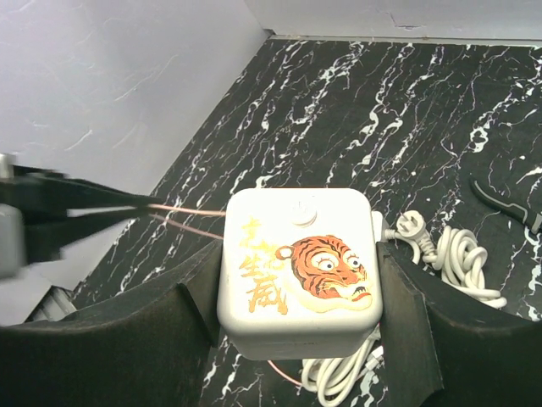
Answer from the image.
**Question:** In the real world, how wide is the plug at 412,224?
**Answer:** 3.3 centimeters

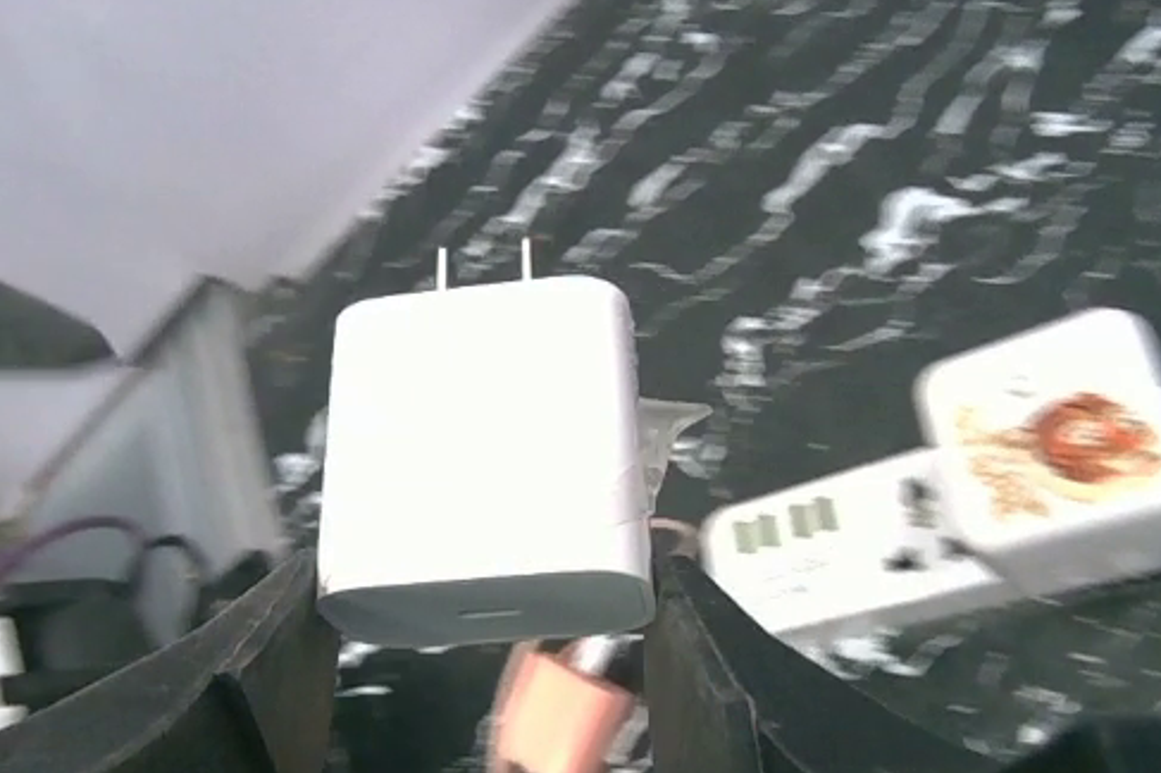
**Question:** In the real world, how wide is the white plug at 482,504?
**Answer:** 4.0 centimeters

